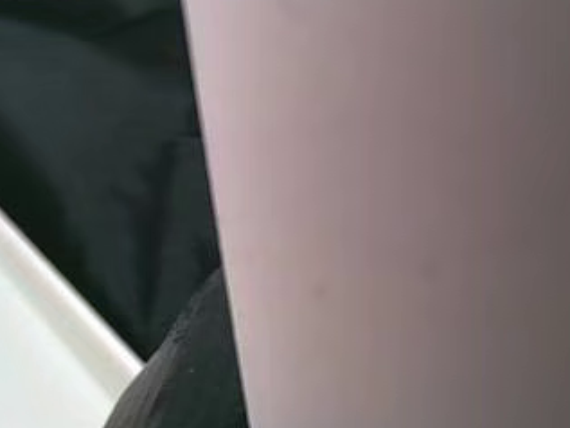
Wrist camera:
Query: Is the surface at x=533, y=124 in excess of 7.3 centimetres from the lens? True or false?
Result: False
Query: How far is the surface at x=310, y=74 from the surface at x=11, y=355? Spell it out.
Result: Twenty centimetres
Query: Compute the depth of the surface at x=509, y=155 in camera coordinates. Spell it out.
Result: Four centimetres
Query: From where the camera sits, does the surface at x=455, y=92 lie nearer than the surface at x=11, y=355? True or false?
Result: True
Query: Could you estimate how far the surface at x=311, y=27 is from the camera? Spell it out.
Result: Four centimetres
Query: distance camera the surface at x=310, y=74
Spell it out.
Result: Five centimetres
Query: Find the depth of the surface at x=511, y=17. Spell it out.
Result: Four centimetres
